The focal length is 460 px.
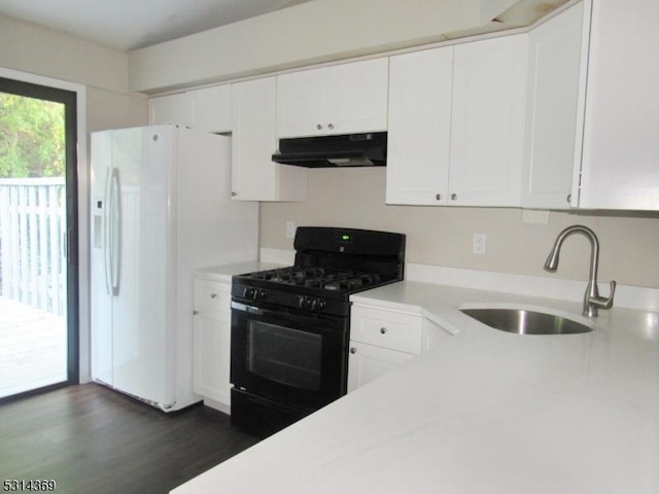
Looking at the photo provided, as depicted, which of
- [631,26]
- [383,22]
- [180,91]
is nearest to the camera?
[631,26]

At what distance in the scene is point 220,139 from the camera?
3.09m

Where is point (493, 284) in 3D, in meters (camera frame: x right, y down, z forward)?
(0.89, 0.20, 2.50)

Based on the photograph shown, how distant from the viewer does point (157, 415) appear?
294 centimetres

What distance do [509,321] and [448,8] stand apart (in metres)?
1.48

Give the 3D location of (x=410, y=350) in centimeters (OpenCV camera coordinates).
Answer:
(38, 48, 215)

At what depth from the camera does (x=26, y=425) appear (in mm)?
2760

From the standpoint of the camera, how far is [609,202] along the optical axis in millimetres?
1637

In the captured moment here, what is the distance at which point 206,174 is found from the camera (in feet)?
9.85

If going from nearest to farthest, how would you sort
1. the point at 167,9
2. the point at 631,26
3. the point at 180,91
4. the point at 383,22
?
the point at 631,26, the point at 383,22, the point at 167,9, the point at 180,91

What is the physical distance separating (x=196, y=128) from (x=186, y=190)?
0.64 m

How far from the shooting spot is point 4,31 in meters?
2.88

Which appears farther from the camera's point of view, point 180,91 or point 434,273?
point 180,91

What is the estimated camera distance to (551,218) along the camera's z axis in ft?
7.70

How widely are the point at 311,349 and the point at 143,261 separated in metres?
1.29

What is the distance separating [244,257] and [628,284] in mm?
2350

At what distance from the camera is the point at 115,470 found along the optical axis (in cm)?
232

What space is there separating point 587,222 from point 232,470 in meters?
2.12

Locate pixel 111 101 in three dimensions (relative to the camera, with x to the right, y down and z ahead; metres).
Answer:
(-1.64, -1.10, 3.47)

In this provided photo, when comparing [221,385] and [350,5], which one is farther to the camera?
[221,385]

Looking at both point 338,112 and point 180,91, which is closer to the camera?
point 338,112

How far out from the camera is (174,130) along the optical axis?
2.78m

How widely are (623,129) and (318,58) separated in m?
1.59
